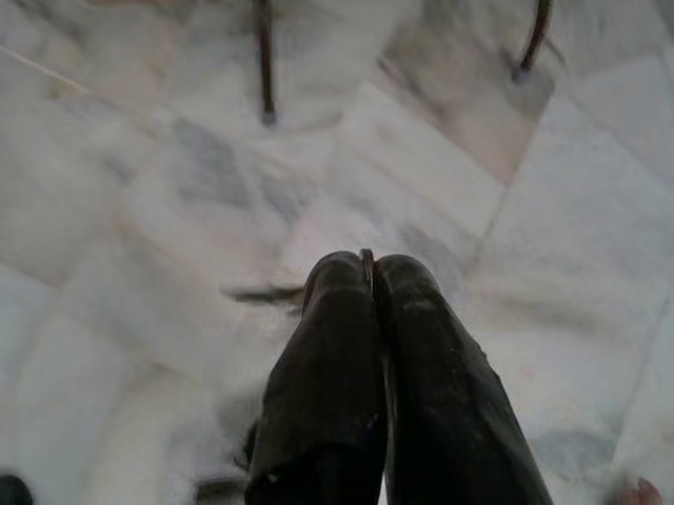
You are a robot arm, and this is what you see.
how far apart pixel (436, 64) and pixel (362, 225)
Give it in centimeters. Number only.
36.2
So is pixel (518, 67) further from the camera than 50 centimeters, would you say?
Yes.
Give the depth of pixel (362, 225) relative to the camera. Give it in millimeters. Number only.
705
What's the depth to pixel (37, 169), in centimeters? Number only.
71.7
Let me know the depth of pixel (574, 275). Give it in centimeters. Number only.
74.2
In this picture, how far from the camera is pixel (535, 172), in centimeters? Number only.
77.7
